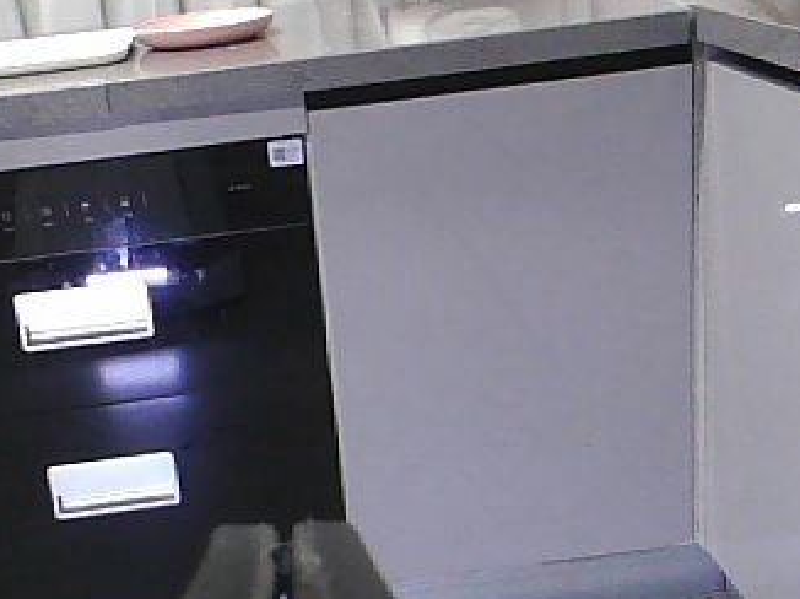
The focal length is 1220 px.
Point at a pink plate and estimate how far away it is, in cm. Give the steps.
Pixel: (214, 28)
Opposite edges: (135, 38), (271, 18)
Apparent size = √((271 − 135)² + (38 − 18)²) = 137 px
True size ≈ 18.0 cm
Distance from the camera = focal length × true size ÷ apparent size = 1220 × 18.0 ÷ 137 = 160.3 cm
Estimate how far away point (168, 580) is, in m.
1.65
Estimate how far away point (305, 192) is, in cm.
147.1
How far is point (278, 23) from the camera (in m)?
1.75
